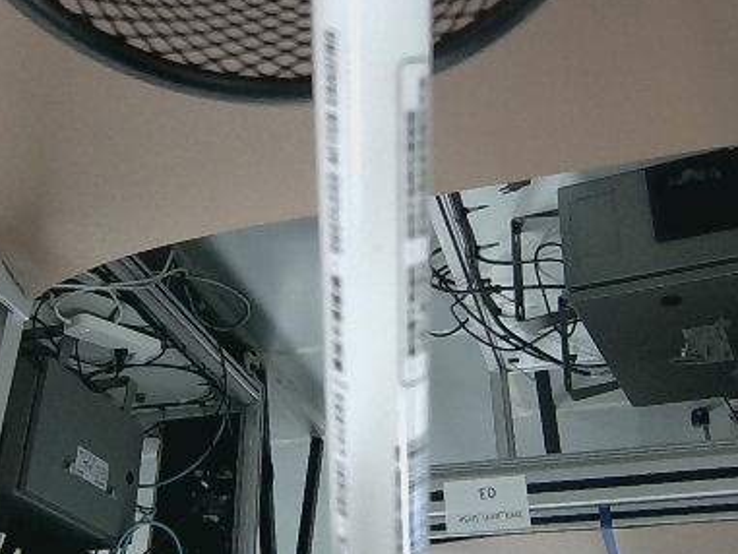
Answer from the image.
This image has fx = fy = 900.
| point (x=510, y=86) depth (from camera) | 29.9 centimetres |
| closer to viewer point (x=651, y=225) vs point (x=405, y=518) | point (x=405, y=518) |
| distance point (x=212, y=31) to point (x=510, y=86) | 16.2 centimetres |
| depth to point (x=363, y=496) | 11.9 centimetres |
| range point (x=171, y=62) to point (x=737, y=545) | 92.9 centimetres |
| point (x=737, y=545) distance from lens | 93.3 centimetres |
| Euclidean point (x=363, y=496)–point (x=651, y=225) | 147.9 centimetres |
